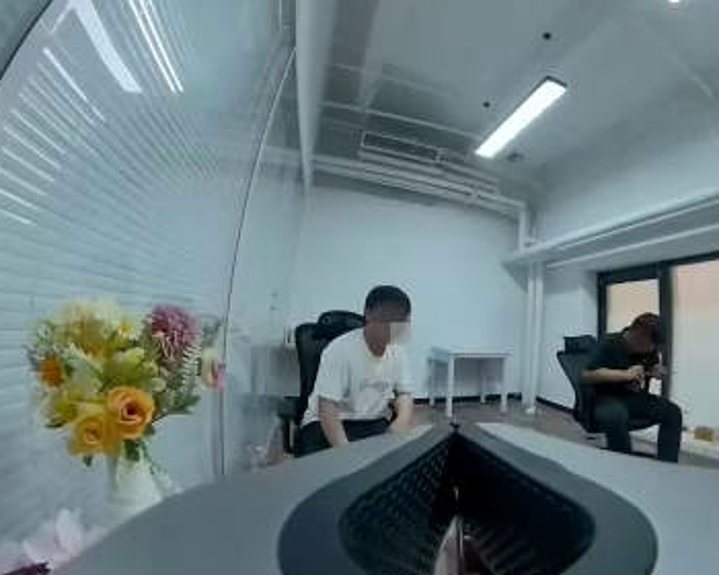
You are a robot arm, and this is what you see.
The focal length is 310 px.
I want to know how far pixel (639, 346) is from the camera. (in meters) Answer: 1.51 meters from the camera.
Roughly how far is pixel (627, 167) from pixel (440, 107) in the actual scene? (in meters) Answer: I'd say 2.09 meters.
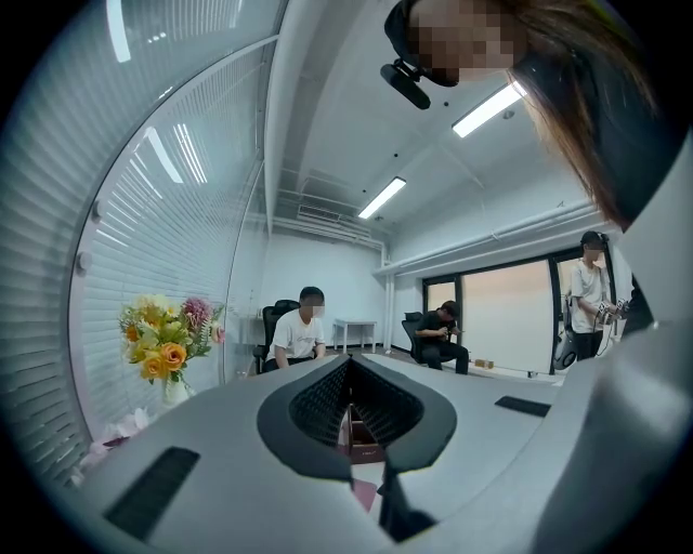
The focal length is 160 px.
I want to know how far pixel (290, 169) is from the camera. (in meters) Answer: 2.51 meters from the camera.
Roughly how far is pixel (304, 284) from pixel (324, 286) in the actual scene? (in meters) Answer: I'd say 0.45 meters.
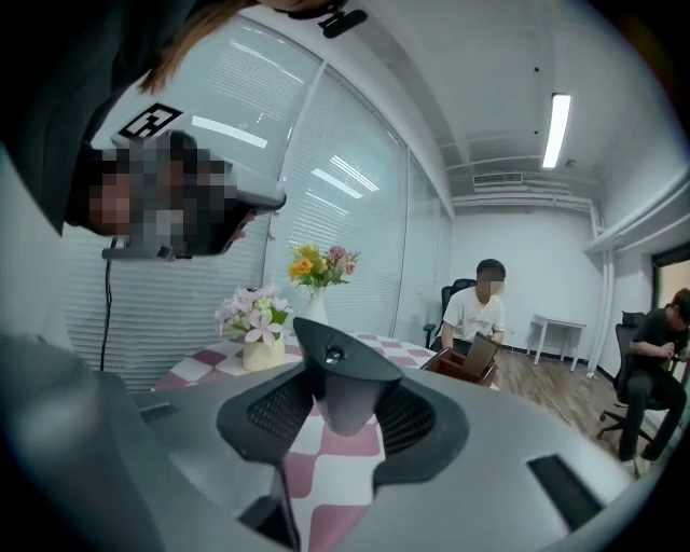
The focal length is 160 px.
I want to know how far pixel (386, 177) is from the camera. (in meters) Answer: 1.08 meters from the camera.
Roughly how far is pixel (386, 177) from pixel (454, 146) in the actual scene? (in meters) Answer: I'd say 2.18 meters.
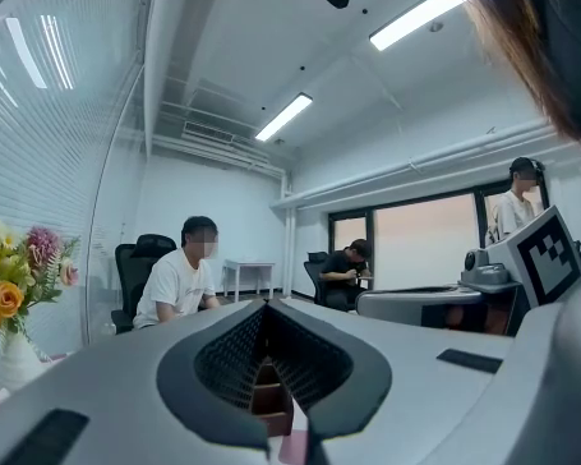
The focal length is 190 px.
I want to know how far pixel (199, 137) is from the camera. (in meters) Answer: 2.81 meters from the camera.
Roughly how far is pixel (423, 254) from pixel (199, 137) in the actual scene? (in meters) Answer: I'd say 4.05 meters.
